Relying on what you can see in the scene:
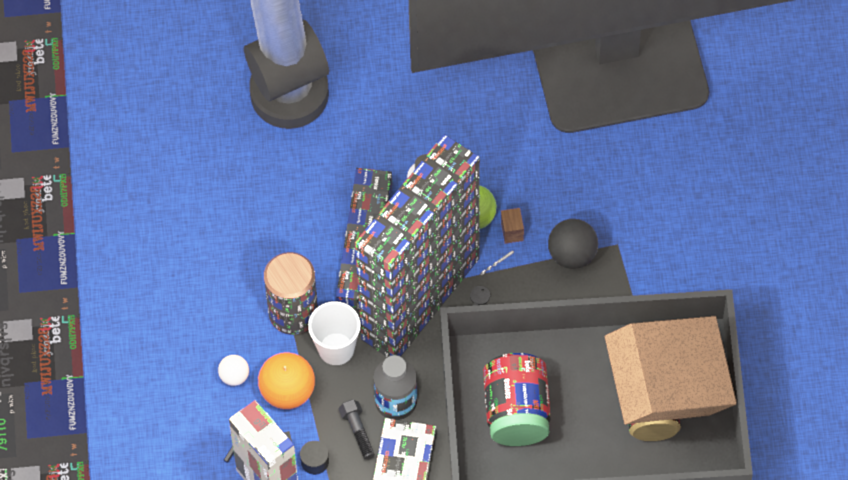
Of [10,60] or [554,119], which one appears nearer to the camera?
[554,119]

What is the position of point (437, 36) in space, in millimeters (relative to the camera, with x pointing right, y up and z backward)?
(18, 266, -4835)

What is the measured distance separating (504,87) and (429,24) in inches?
9.83

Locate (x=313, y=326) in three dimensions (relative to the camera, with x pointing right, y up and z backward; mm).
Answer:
(-144, -112, -4799)

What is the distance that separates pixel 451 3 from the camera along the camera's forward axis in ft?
15.632

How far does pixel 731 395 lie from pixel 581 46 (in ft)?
1.919

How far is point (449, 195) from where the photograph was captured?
15.158 feet

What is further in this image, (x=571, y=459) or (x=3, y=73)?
(x=3, y=73)

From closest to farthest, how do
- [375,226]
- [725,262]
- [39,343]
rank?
[375,226], [725,262], [39,343]

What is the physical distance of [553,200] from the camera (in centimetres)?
494.2

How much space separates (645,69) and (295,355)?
645mm

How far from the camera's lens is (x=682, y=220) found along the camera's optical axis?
4.926 m

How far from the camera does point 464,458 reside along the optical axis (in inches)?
188.08

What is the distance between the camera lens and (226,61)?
5041mm

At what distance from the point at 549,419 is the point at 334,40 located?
652 millimetres

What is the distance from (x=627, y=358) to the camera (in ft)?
15.342

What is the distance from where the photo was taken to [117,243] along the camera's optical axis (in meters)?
4.923
